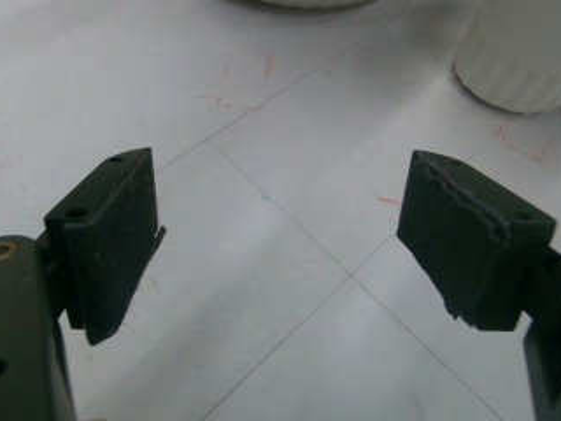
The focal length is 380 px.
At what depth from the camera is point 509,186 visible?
0.187 meters

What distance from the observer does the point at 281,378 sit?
0.442ft

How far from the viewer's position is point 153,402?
12.6cm

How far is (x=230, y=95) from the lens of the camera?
0.656 feet

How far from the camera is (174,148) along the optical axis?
0.589 feet

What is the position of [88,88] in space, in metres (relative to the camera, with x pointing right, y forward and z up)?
(-0.101, 0.194, 0.064)

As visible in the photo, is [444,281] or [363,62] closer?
[444,281]

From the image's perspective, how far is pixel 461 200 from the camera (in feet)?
0.283

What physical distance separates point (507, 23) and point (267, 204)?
0.135 metres

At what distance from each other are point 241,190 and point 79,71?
0.117 metres

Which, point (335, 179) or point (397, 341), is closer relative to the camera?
point (397, 341)

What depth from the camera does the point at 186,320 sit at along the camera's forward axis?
0.141 m

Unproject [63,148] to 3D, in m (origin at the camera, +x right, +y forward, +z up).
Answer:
(-0.103, 0.173, 0.030)

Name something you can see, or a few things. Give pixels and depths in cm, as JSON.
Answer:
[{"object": "cup", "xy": [537, 53], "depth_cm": 17.7}]

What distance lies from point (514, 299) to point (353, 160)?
114 mm

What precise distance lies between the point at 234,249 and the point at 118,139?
81 millimetres

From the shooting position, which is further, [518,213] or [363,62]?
[363,62]

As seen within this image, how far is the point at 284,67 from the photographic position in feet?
0.702
